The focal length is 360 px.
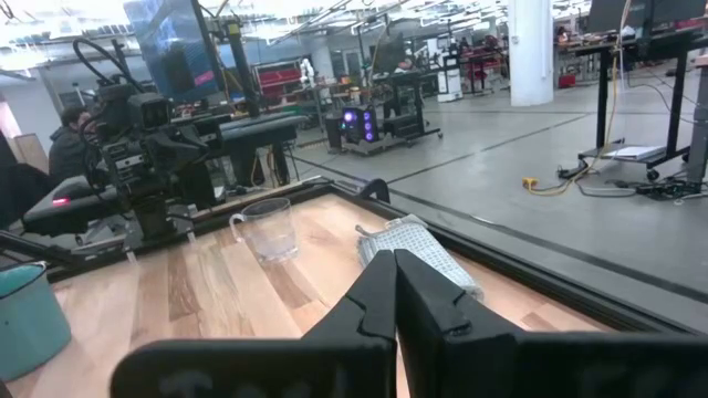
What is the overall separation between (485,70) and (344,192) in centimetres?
593.4

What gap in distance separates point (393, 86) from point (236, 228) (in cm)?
459.7

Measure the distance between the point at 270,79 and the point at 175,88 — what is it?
14.088 feet

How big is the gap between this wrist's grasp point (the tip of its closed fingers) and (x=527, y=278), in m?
0.337

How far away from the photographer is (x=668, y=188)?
2345 millimetres

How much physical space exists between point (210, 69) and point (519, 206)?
2341 millimetres

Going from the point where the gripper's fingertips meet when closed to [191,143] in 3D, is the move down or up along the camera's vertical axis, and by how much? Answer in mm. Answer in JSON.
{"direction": "up", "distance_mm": 108}

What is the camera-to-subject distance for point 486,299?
15.04 inches

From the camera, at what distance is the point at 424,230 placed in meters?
0.502

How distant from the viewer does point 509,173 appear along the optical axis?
328.6 centimetres

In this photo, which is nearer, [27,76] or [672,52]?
[672,52]

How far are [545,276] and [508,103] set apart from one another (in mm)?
6098

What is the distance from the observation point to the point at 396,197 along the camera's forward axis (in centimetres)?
321.6

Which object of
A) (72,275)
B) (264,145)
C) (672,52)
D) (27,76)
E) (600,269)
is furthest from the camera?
(27,76)

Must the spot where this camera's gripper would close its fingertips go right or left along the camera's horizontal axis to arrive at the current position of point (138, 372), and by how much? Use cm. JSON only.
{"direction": "left", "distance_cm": 3.3}

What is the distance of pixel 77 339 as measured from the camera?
17.38 inches

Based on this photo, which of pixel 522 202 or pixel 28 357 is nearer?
pixel 28 357

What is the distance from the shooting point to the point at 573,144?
3.662 meters

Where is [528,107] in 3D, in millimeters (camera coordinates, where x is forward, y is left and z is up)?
(5377, -2600, 1404)

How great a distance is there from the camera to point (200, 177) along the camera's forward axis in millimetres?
1050

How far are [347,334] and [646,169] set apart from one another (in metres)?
3.509

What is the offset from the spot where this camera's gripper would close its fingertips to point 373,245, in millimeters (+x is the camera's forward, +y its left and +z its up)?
(388, -14, -43)

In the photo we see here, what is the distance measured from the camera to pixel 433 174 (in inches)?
143.88

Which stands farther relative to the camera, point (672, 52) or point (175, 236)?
point (672, 52)

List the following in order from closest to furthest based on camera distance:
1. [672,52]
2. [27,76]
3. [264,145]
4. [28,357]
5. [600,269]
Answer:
[28,357] → [264,145] → [600,269] → [672,52] → [27,76]

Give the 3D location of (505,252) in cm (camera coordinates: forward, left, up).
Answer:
(43.1, -18.0, -6.2)

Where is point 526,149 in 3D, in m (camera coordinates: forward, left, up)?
(3.808, -1.815, 0.546)
